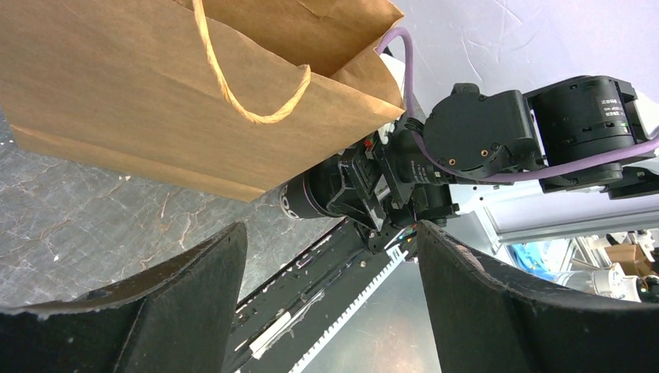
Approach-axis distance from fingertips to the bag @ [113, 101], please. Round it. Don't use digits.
thirteen centimetres
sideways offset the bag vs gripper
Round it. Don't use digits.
left by sixteen centimetres
